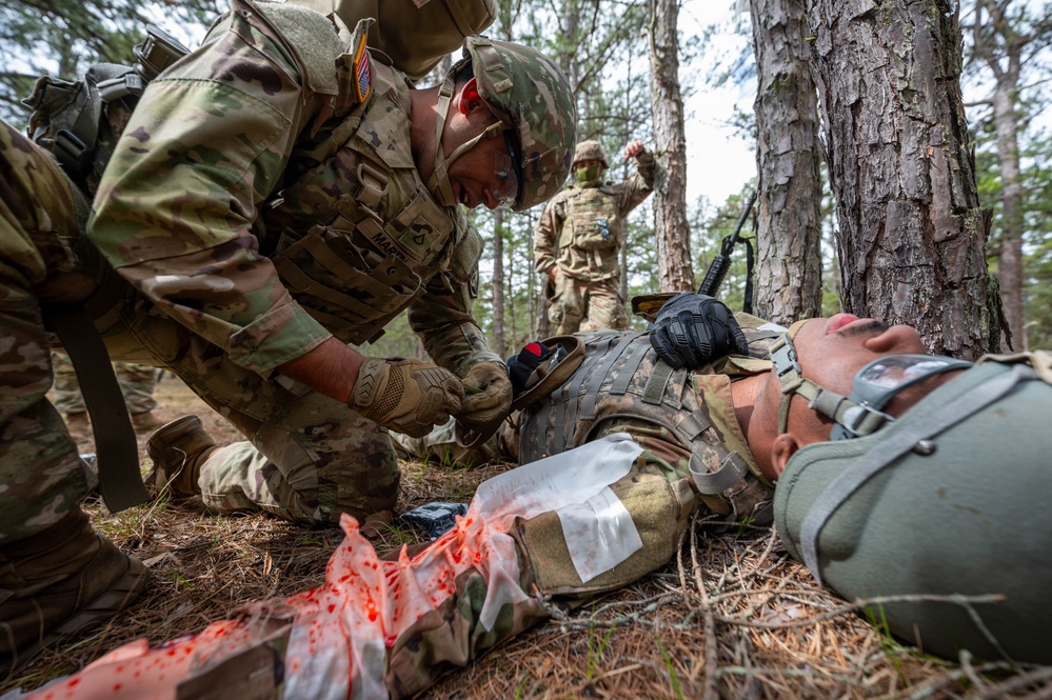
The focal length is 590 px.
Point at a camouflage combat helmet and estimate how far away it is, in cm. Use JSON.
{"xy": [519, 115], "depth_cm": 88.2}
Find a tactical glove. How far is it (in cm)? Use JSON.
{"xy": [405, 395], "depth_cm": 81.2}
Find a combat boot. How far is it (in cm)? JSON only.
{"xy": [178, 456], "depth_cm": 114.3}
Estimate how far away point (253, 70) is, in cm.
69.9
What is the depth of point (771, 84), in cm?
144.2
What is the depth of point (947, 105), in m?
0.884
